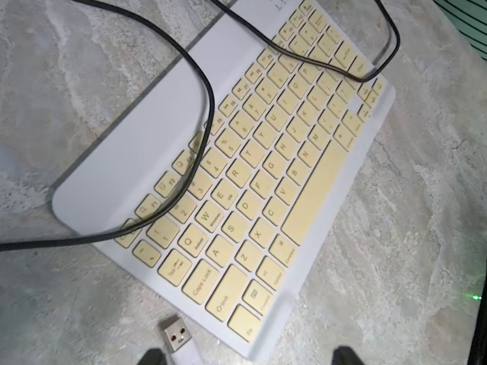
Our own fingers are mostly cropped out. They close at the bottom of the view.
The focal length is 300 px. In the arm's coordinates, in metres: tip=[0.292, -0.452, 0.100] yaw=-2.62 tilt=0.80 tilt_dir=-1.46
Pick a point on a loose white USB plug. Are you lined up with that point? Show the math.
Loose white USB plug: pixel (180, 342)
Spot straight below the gripper: (190, 321)
Error right in the image: about -0.005 m
Error up in the image: about -0.010 m
Image right, in the arm's axes = (cos(yaw), sin(yaw)) = (cos(-2.62), sin(-2.62)) = (-0.867, -0.498)
Image up, in the arm's axes = (-sin(yaw), cos(yaw)) = (0.498, -0.867)
Move = error right * image right + error up * image up = -0.005 * (-0.867, -0.498) + (-0.010) * (0.498, -0.867) = (-0.001, 0.011) m
Target = tip + move = (0.292, -0.452) + (-0.001, 0.011) = (0.291, -0.441) m
Distance to move = sqrt((-0.001)^2 + 0.011^2) = 0.011 m
Lined up (within 0.02 m)? 0.011 < 0.02, so yes
